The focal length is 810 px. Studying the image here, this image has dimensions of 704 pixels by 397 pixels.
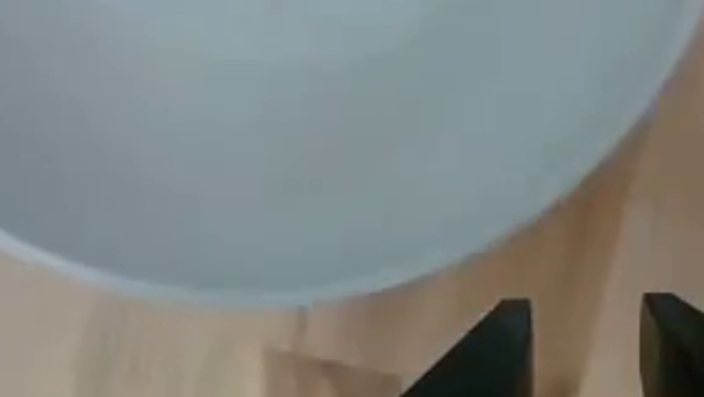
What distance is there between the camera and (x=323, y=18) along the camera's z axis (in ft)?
0.681

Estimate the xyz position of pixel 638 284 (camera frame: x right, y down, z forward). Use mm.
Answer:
(75, 23, 203)

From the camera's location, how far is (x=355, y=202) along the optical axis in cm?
15.1

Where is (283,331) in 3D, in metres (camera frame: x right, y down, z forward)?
(-0.017, 0.035, 0.220)

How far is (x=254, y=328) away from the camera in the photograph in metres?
0.221

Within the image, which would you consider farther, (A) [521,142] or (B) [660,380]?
(A) [521,142]

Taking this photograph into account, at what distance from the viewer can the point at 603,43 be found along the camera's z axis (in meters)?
0.141

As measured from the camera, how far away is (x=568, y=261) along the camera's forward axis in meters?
0.205

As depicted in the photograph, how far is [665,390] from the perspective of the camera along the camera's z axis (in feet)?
0.287

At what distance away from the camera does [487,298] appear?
21.0cm

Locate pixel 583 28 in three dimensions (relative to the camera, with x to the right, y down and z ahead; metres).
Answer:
(0.045, -0.033, 0.150)

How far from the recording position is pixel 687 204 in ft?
0.652

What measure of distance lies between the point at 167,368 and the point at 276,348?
0.029 metres

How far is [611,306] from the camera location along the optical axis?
0.671ft

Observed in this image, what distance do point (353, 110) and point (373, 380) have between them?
0.076m

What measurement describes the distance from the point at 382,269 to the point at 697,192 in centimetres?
11.1

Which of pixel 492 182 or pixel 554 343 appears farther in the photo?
pixel 554 343

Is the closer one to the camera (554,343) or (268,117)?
(268,117)

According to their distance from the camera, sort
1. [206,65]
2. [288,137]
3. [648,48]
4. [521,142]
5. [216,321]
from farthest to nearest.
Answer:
[216,321] → [206,65] → [288,137] → [521,142] → [648,48]

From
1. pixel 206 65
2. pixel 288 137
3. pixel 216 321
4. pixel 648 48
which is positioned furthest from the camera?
pixel 216 321

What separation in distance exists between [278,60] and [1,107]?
6.8 cm

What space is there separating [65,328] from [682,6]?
0.590ft

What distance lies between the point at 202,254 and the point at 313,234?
0.73 inches
